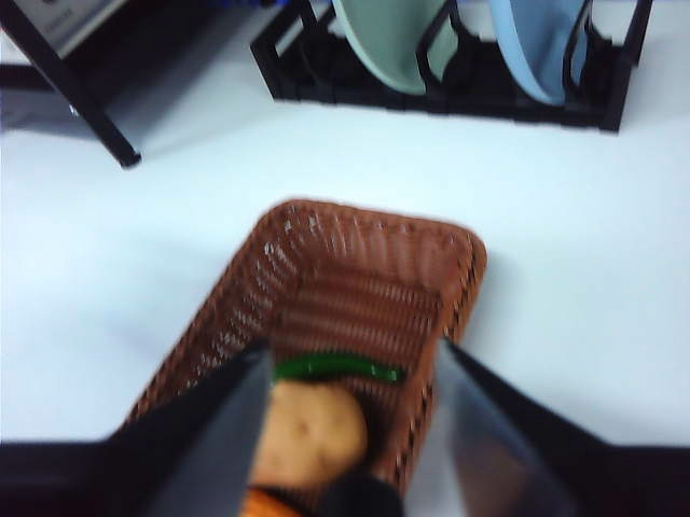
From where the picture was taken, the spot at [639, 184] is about 42.0 centimeters away.
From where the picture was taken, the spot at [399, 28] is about 51.9 centimeters away.
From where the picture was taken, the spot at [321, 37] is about 58.2 centimeters away.
